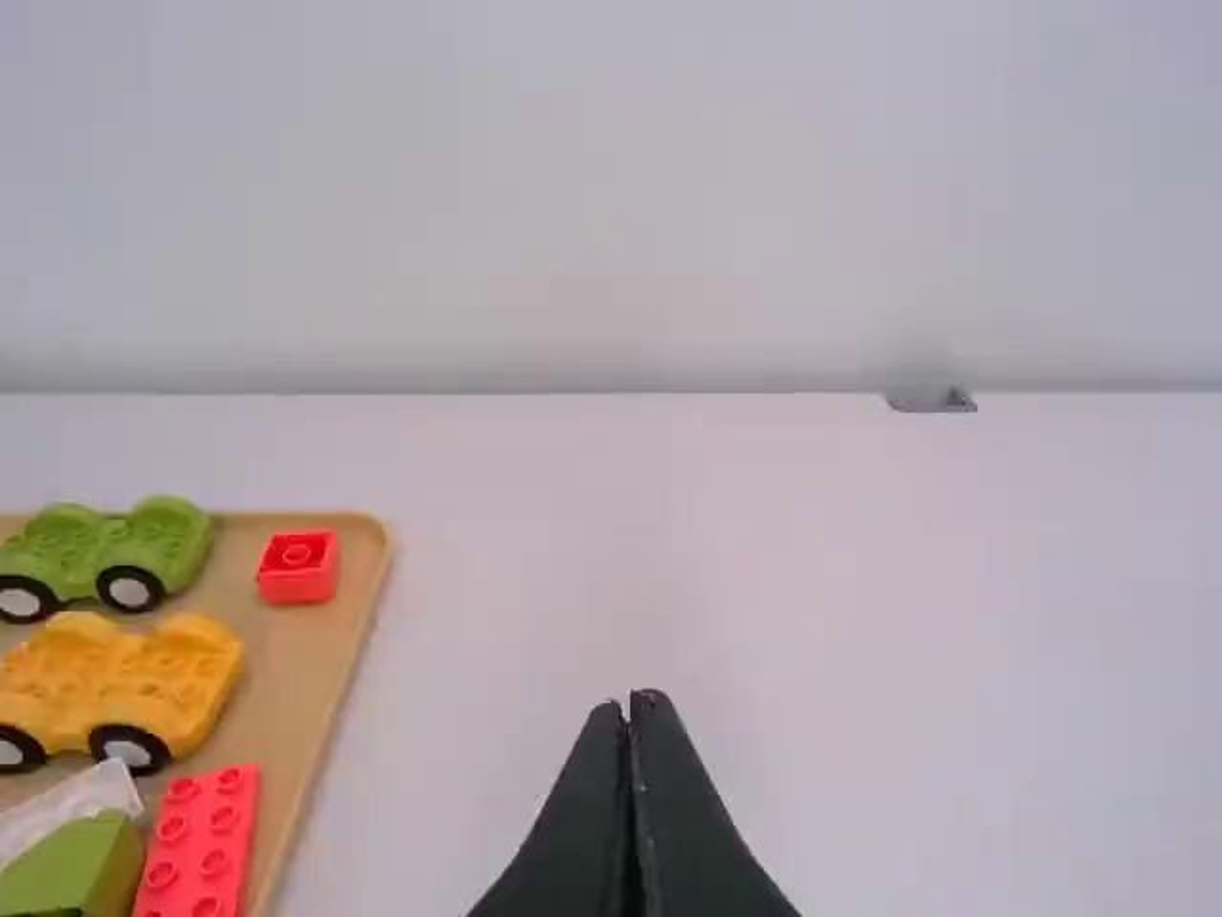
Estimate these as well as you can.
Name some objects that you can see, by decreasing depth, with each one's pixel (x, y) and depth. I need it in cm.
small red toy block: [294, 568]; 36.2 cm
green toy car: [140, 558]; 35.5 cm
wooden tray: [279, 717]; 31.2 cm
yellow toy car: [83, 682]; 29.6 cm
white translucent block: [107, 786]; 27.0 cm
small red toy block: [197, 860]; 24.6 cm
green toy block: [90, 866]; 23.0 cm

